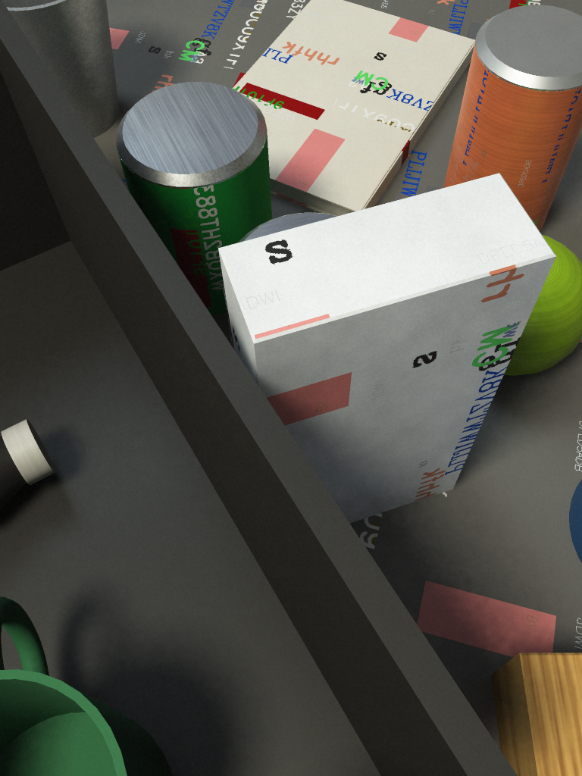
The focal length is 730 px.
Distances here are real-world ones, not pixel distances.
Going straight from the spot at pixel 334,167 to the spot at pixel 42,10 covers 193 millimetres.
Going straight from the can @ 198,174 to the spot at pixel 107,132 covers 212 millimetres.
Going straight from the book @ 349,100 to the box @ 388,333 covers 336 millimetres.
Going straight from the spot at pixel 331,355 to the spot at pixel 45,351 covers 249 millimetres.
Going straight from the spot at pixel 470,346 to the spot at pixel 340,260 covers 60 millimetres.
